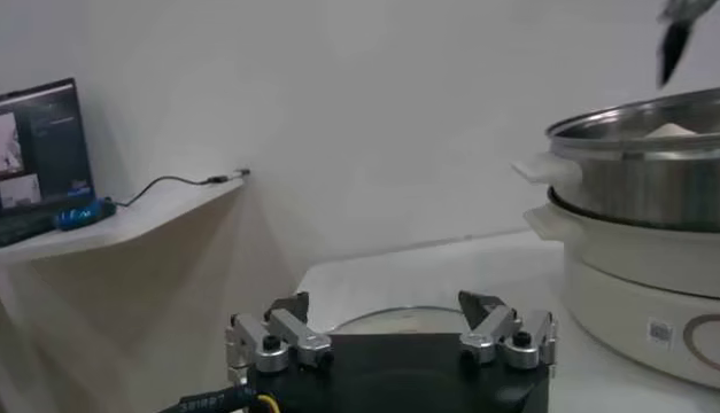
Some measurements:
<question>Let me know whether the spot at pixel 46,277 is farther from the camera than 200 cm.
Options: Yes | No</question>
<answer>No</answer>
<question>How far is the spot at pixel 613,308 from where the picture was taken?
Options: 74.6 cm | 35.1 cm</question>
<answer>35.1 cm</answer>
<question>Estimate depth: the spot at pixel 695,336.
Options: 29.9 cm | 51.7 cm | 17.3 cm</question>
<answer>29.9 cm</answer>
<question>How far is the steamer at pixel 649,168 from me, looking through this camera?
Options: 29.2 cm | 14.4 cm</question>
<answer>29.2 cm</answer>
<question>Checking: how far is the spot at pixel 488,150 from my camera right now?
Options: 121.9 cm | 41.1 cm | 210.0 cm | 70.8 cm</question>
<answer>70.8 cm</answer>
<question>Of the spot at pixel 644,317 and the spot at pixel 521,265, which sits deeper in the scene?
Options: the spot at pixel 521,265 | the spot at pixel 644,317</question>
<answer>the spot at pixel 521,265</answer>
